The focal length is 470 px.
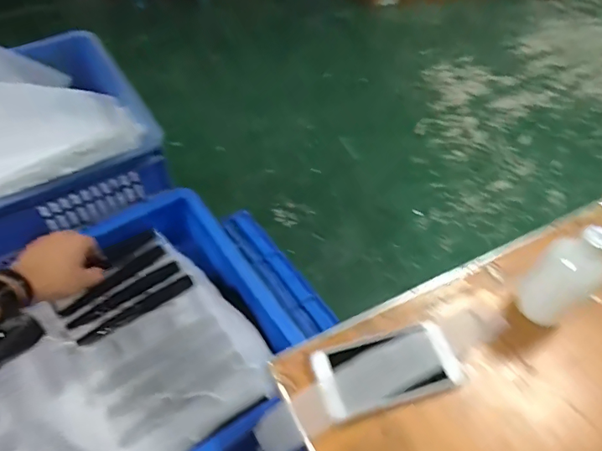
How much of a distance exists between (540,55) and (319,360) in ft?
7.092

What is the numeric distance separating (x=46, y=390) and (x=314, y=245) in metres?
1.046

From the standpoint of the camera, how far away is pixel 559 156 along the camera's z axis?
170.6cm

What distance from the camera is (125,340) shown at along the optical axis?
0.665 m

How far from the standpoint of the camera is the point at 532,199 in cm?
152.6

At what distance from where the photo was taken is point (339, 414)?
487 mm

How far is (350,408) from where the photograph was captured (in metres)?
0.490

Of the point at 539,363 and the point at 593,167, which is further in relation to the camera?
the point at 593,167

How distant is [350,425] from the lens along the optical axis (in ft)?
1.576

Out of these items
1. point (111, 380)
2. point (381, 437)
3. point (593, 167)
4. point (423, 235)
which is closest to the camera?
point (381, 437)

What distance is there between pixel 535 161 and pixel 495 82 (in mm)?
513

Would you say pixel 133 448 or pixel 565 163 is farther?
pixel 565 163

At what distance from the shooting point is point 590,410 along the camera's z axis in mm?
525

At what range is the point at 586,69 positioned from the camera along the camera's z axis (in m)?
2.143

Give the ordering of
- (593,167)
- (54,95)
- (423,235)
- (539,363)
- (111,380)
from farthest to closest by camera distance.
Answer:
1. (593,167)
2. (423,235)
3. (54,95)
4. (111,380)
5. (539,363)

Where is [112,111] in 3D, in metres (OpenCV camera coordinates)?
(-0.392, -0.237, 0.986)

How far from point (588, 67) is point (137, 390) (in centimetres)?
233.7

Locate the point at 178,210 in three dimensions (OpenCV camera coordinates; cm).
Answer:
(-21.2, -2.5, 81.6)

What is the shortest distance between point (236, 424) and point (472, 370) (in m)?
0.293

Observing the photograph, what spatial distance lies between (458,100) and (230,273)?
1.428 metres

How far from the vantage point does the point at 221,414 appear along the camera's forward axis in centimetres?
60.3

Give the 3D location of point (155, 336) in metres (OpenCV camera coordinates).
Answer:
(-0.207, 0.158, 0.673)

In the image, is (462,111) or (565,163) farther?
(462,111)
